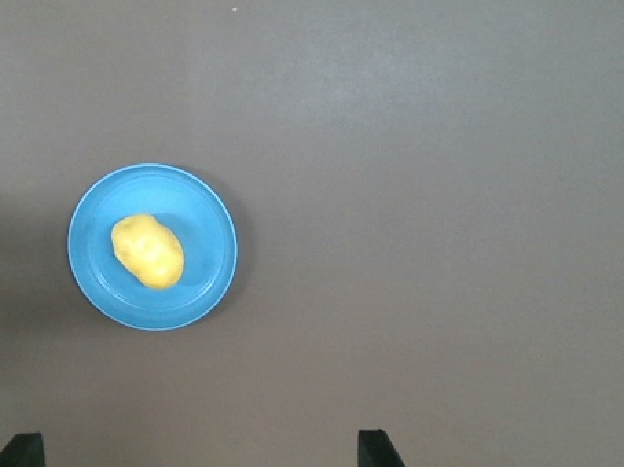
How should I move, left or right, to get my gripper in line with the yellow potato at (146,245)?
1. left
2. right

1

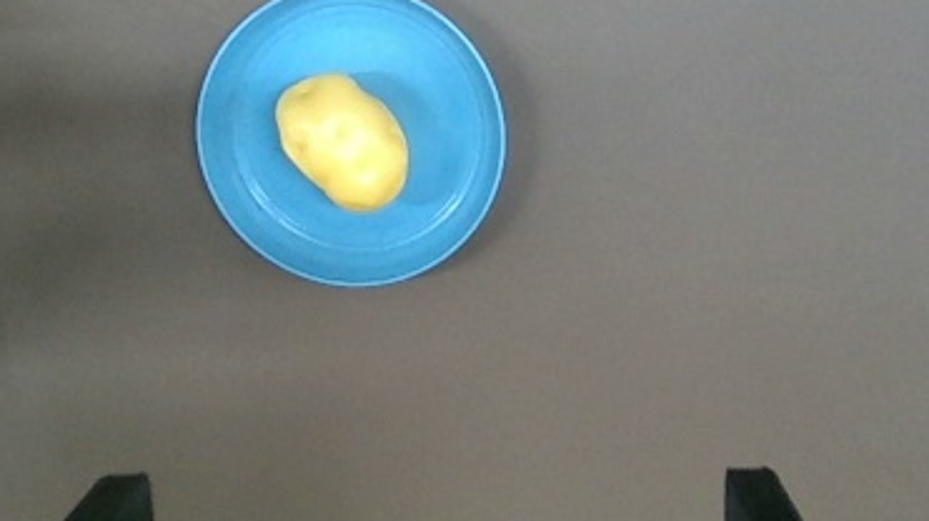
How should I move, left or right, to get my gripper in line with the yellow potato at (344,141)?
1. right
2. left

2

